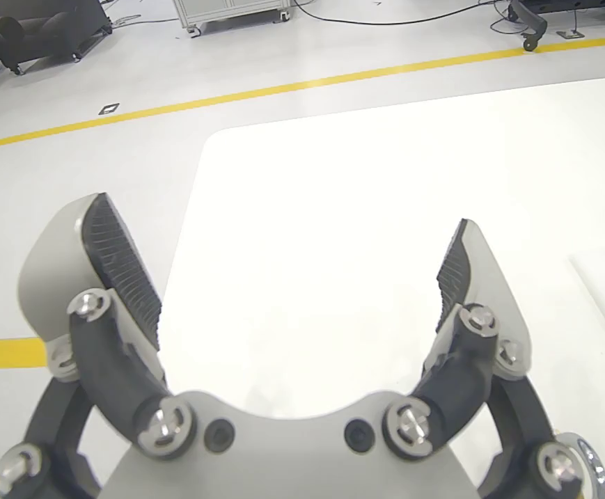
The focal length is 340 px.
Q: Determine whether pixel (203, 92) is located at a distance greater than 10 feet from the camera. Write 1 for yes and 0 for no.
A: 0
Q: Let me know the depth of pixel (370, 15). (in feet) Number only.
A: 7.8
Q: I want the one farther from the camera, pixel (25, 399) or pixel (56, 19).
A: pixel (56, 19)
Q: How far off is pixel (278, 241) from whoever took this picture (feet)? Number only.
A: 1.1
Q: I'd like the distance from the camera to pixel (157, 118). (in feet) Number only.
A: 6.4
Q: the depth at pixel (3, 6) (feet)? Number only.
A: 8.3
